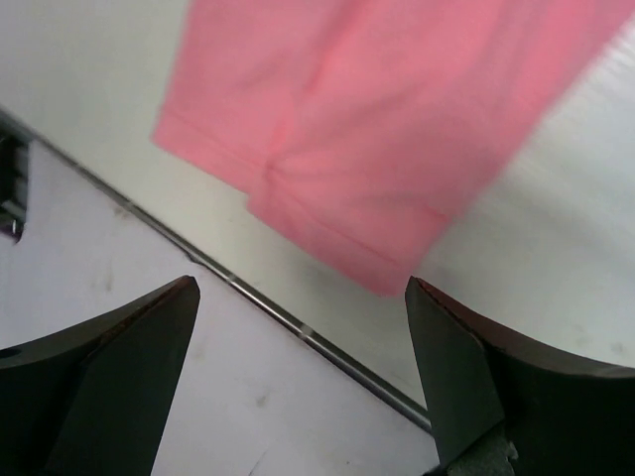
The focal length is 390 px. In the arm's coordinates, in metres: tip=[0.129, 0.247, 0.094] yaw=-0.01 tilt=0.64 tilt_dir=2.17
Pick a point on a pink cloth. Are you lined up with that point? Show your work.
Pink cloth: at (362, 118)
Where the gripper would land if it went straight down: (363, 223)
Error right in the picture ~ -0.003 m
Error up in the picture ~ 0.057 m
Picture right, in the arm's axes = (cos(yaw), sin(yaw)) = (cos(-0.01), sin(-0.01)) = (1.000, -0.010)
Picture up, in the arm's axes = (-sin(yaw), cos(yaw)) = (0.010, 1.000)
Move = error right * picture right + error up * picture up = -0.003 * (1.000, -0.010) + 0.057 * (0.010, 1.000) = (-0.002, 0.057) m
Goal = tip + move = (0.129, 0.247) + (-0.002, 0.057) = (0.127, 0.304) m
Distance to move = sqrt((-0.002)**2 + 0.057**2) = 0.057 m
Lined up (within 0.02 m)? 0.057 >= 0.02, so no
